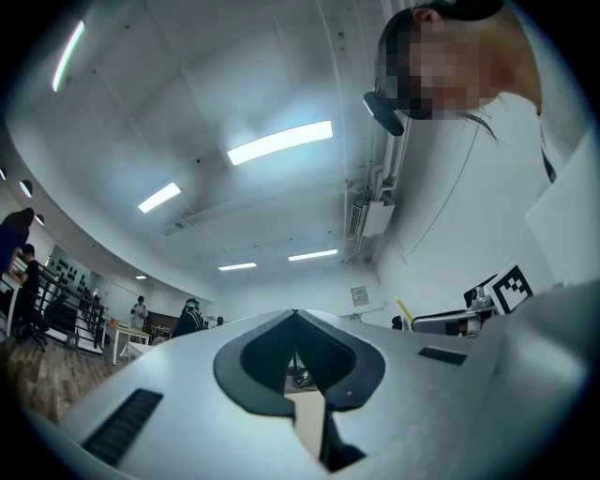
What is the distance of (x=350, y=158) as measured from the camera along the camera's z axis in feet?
7.454

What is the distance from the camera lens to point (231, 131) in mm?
1807

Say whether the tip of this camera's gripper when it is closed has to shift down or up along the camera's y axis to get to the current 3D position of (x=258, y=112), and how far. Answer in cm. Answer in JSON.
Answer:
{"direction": "up", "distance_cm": 194.7}

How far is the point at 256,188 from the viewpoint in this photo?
8.723 ft

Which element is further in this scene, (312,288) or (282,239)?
(312,288)

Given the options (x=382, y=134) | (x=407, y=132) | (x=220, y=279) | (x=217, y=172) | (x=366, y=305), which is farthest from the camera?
(x=220, y=279)

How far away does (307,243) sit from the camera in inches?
158.19

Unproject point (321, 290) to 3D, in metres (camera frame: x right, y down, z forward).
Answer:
(0.706, 1.598, 4.278)

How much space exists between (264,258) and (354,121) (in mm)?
4166

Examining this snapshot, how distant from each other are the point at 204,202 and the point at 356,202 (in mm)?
3147

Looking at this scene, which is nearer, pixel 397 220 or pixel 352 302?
pixel 397 220

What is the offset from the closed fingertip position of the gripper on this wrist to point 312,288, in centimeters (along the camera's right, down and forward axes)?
(43.8, 150.5, 424.9)

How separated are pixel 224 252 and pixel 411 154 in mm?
5092

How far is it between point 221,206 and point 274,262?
8.522 feet

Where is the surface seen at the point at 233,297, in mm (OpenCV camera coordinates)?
(-2374, 2137, 4711)

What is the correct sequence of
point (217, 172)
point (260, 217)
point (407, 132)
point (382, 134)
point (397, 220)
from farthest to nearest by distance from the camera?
point (260, 217) > point (397, 220) > point (217, 172) > point (382, 134) > point (407, 132)

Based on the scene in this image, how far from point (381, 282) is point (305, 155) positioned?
155.87 inches

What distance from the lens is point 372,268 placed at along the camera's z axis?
13.904 feet

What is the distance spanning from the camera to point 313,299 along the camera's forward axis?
4.184 metres

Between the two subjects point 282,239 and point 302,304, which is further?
point 302,304

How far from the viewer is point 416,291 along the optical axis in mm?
2142

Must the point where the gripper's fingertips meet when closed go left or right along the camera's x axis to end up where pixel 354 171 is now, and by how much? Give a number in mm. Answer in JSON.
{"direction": "right", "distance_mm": 983}

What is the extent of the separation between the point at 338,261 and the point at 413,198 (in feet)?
9.943

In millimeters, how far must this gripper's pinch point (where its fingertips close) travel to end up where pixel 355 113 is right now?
2696

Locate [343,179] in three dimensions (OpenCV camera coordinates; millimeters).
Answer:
(851, -1141, 2495)

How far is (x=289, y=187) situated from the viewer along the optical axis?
8.469 ft

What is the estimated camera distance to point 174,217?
288.3 centimetres
